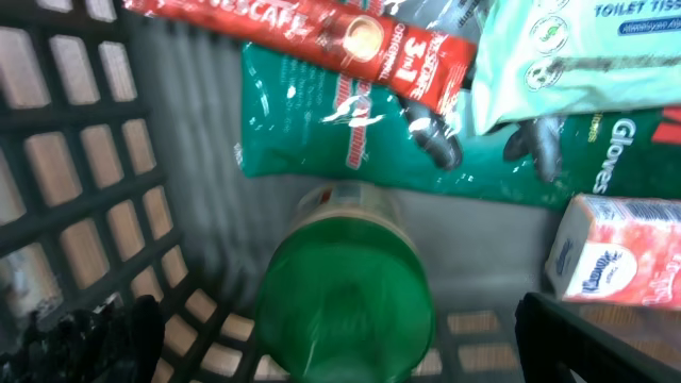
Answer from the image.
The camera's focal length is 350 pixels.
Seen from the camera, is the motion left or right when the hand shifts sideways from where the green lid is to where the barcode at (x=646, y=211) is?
right
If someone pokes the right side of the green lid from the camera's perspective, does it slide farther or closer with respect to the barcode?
farther
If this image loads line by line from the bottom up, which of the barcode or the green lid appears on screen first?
the green lid
